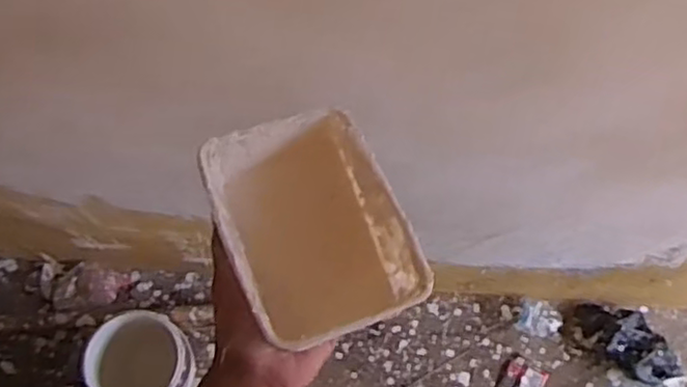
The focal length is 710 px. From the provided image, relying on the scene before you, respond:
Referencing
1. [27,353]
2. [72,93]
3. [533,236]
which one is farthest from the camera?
[27,353]

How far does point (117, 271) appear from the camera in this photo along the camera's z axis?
1.49m

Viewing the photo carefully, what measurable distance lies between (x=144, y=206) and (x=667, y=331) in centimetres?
112.9

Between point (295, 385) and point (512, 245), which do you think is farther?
point (512, 245)

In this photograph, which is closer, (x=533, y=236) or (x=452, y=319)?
(x=533, y=236)

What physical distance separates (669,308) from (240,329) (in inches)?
52.21

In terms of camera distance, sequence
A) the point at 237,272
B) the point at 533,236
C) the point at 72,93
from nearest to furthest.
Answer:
the point at 237,272 → the point at 72,93 → the point at 533,236

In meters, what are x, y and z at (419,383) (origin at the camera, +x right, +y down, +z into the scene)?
(0.158, 0.393, 1.483)

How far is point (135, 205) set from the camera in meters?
1.12

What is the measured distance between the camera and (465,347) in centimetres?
150.8

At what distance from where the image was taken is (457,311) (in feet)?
5.01

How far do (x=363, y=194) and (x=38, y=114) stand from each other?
1.597ft

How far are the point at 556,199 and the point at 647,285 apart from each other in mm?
507

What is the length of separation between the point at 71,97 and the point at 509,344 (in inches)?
41.37

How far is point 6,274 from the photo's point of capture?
146.9 centimetres

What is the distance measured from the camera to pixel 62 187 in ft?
3.61

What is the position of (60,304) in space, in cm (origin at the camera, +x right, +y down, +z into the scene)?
(-57.3, 22.5, 145.6)

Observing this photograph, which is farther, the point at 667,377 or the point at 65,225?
the point at 667,377

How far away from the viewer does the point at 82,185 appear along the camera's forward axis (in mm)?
1099

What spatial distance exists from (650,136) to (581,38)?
25.3 centimetres

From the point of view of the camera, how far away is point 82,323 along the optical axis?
1.42m

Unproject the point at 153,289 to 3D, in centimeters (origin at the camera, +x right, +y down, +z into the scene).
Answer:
(-40.5, 20.5, 152.4)

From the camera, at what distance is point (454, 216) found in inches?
44.43
